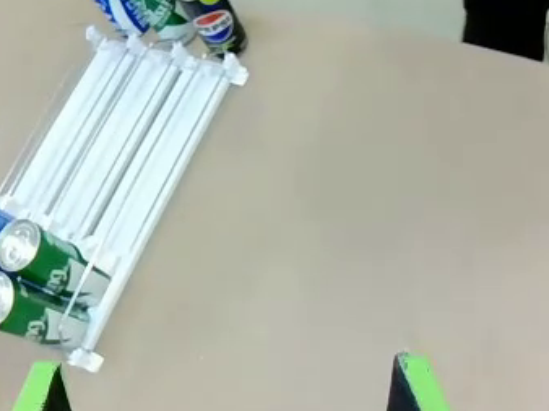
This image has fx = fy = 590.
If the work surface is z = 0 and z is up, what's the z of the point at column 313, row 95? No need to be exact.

Its height is 0 millimeters.

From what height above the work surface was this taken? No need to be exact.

The camera is at 542 millimeters.

